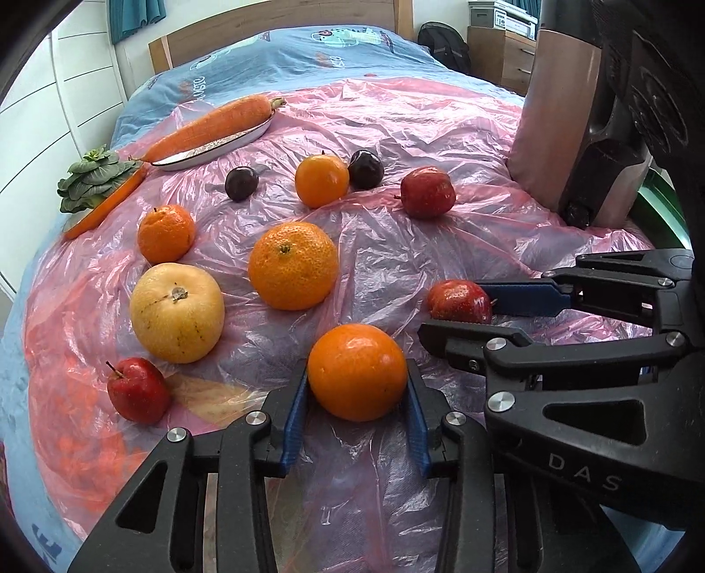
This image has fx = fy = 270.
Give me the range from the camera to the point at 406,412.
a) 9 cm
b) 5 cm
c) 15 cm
a)
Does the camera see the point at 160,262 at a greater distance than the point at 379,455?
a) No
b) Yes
b)
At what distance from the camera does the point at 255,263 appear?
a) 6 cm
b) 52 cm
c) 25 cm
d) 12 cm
d)
